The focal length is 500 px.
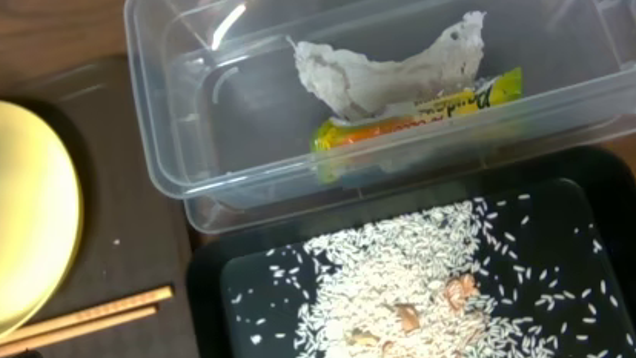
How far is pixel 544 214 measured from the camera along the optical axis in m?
0.33

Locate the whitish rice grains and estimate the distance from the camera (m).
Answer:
(400, 324), 0.322 m

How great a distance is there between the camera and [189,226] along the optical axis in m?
0.35

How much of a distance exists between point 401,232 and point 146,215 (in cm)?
18.3

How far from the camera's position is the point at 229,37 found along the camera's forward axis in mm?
360

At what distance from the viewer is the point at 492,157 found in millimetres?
342

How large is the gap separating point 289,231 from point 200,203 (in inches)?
2.65

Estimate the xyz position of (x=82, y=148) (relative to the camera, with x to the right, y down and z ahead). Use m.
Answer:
(-0.182, -0.024, 0.377)

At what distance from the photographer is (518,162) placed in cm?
31.8

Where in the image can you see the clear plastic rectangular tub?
(186, 34)

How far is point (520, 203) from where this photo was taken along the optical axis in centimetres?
33.5

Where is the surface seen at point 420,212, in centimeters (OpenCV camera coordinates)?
(6.8, 2.3, 33.9)

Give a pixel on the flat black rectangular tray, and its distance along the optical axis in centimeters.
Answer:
(615, 218), 31.4 centimeters

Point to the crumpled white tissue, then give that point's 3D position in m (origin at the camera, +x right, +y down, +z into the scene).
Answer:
[378,72], at (0.040, -0.070, 0.340)

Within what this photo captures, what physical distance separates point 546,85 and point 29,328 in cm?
40.2

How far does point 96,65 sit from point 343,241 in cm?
23.8

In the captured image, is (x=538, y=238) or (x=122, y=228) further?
(x=122, y=228)

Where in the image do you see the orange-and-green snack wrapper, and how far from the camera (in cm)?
(418, 108), 31.9 cm

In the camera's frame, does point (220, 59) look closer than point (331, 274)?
No

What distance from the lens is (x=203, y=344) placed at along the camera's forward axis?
31.2 cm

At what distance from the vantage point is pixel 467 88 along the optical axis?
0.34m

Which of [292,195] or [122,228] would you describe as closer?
[292,195]
